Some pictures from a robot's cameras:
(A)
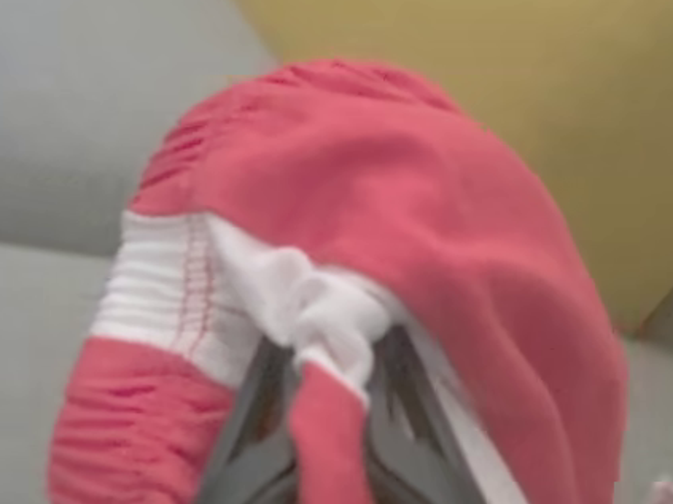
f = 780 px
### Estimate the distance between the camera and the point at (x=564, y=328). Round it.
11 cm.

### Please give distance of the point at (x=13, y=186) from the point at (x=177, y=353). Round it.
45 cm.

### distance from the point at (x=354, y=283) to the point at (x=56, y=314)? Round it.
29 cm.

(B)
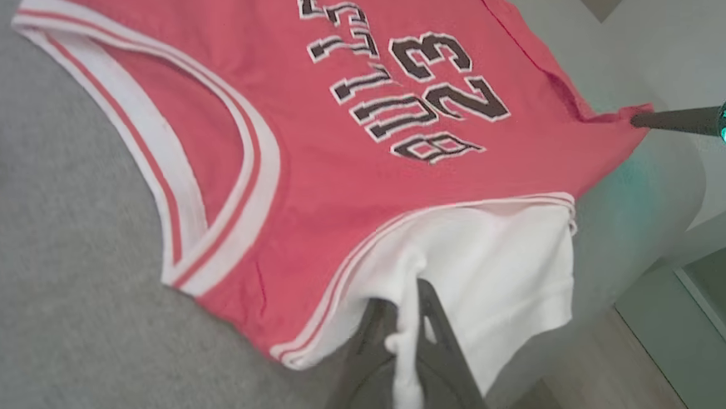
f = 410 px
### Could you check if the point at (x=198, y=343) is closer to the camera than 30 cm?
Yes.

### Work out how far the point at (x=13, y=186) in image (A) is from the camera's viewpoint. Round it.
50 cm.

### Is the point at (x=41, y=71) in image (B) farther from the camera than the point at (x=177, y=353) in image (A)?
Yes.

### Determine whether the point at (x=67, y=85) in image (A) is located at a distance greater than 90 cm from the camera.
No.

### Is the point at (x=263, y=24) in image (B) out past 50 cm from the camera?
No.

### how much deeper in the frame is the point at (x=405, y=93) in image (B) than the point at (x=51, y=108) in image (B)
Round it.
9 cm.

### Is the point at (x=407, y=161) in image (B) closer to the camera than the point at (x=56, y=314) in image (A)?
Yes.

